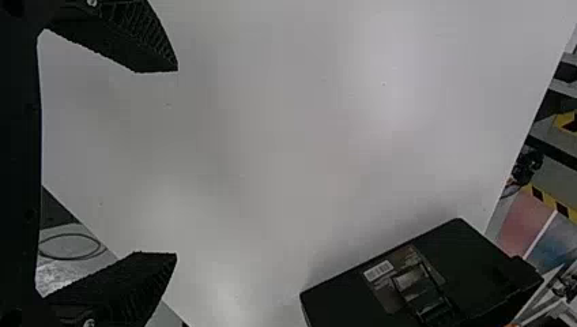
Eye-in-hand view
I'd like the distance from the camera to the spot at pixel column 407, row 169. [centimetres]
Estimated at 40.3 centimeters.
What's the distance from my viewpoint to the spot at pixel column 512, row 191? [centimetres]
It's 224.3 centimeters away.
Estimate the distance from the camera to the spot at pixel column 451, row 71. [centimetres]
Roughly 32.8 centimeters.
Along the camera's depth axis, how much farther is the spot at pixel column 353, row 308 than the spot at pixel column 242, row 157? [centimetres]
My estimate is 15.5 centimeters.
